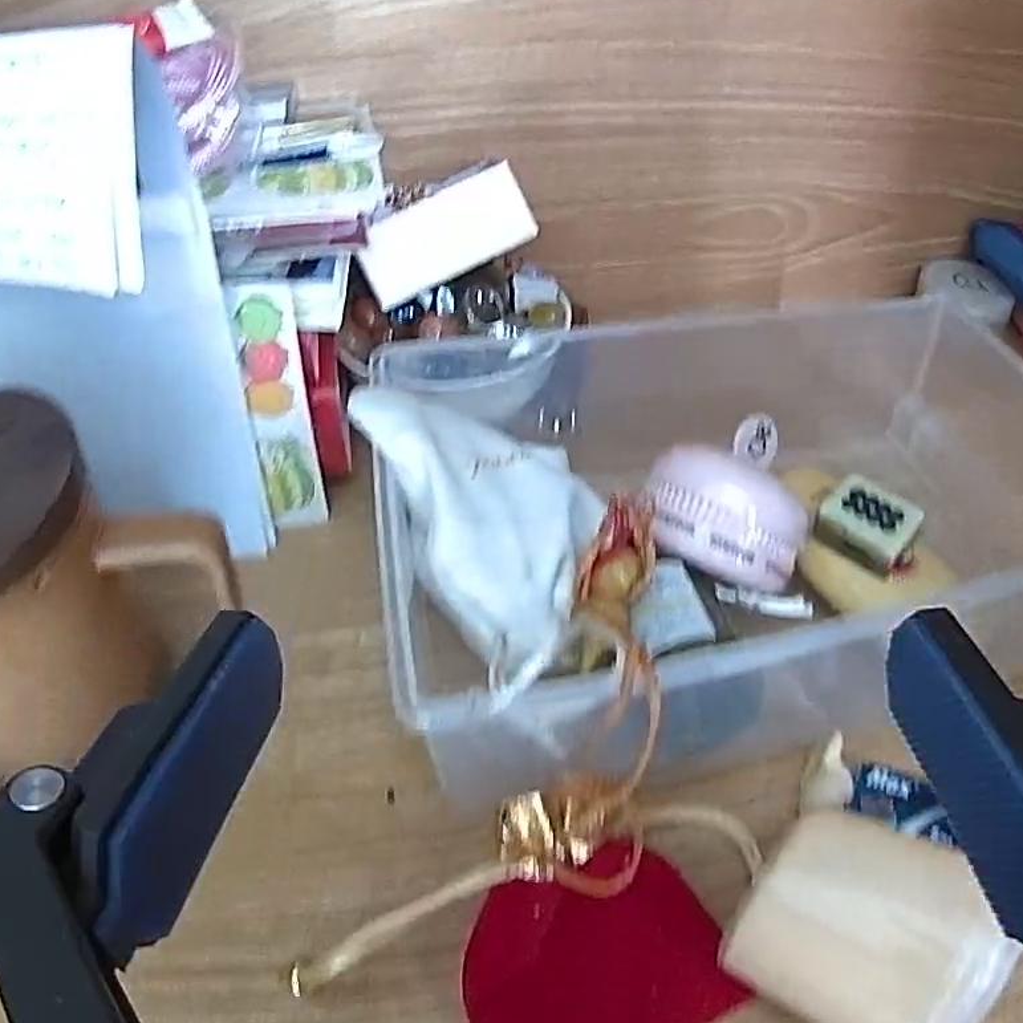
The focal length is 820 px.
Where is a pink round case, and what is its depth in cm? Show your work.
Pixel: (719, 514)
Opposite edges: (649, 475), (800, 556)
Size in the image = √((800 − 649)² + (556 − 475)²) = 171 px
Real size ≈ 5.8 cm
Distance = focal length × real size / size in the image = 820 × 5.8 / 171 = 27.8 cm
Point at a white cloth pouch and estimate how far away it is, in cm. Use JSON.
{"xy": [480, 520], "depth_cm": 23.7}
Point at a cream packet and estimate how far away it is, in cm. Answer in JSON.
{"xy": [865, 932], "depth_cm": 14.6}
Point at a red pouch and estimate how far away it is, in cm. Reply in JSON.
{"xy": [587, 971], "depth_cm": 17.4}
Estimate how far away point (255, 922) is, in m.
0.19
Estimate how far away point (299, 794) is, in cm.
22.5
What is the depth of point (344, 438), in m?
0.33
